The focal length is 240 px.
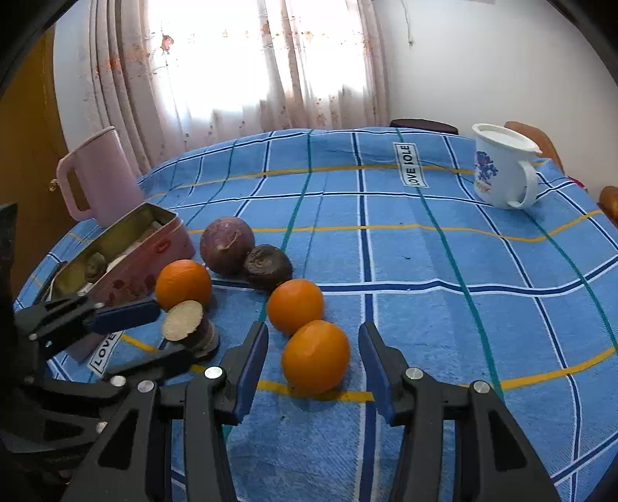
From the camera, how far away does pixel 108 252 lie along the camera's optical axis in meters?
0.253

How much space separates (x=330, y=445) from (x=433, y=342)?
0.271ft

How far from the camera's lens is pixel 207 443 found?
4.5cm

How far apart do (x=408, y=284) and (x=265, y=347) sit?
10.9cm

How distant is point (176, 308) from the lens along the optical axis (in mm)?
141

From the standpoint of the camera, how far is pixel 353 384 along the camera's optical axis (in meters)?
0.117

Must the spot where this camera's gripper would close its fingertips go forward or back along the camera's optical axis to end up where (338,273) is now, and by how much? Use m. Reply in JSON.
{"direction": "forward", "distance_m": 0.054}

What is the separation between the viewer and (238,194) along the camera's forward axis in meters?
0.334

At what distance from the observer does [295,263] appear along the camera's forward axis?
0.201 metres

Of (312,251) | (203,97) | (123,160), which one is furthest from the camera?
(203,97)

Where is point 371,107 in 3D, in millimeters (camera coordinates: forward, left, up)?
(1740, -541, 1421)

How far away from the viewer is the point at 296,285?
14.2 centimetres

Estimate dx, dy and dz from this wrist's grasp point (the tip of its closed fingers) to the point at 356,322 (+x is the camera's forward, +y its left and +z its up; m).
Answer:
(0.019, -0.028, 0.000)

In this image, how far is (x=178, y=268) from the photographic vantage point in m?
0.152

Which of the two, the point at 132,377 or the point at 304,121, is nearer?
the point at 132,377

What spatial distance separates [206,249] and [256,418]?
131 millimetres

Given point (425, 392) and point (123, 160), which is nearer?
point (425, 392)

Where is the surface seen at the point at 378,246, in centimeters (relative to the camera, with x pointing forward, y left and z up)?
(19.8, -5.8, 1.6)

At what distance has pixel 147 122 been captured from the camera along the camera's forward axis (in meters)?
0.738

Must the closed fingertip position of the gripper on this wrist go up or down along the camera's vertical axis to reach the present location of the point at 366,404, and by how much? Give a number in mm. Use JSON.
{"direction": "down", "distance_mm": 36}

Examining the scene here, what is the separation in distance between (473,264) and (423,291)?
0.203ft

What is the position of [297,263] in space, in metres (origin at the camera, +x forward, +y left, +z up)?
(0.200, 0.012, 0.002)

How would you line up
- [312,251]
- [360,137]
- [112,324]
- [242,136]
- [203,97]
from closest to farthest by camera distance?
[112,324] → [312,251] → [360,137] → [203,97] → [242,136]

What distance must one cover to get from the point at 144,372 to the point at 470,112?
2530mm

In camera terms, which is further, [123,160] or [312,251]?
[123,160]

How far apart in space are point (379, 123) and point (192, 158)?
2093mm

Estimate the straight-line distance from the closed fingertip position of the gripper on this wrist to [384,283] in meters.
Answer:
0.068
